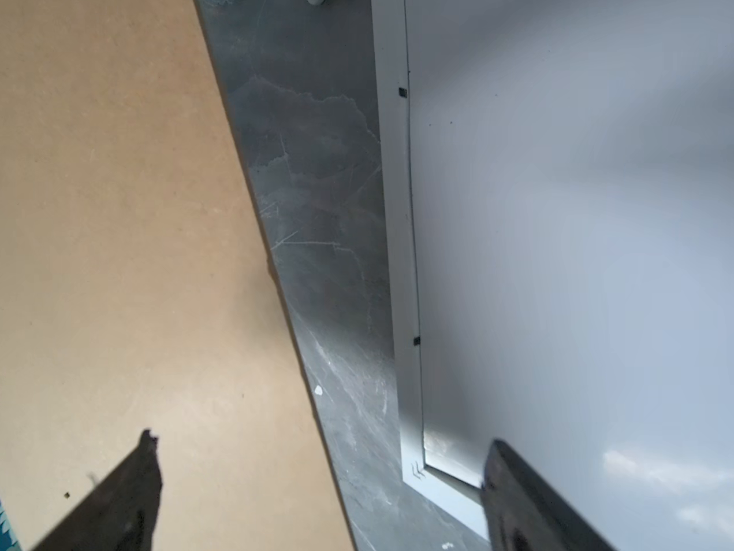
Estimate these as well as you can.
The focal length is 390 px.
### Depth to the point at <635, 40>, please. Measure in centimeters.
Close to 14.7 cm.

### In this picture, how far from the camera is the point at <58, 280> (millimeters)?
The depth is 145 mm.

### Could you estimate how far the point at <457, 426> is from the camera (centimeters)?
I'd say 24.2 cm.

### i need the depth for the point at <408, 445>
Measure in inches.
That's 10.5 in.

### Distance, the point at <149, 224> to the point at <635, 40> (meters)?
That's roughly 0.181 m.

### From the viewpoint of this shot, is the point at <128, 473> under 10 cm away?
Yes

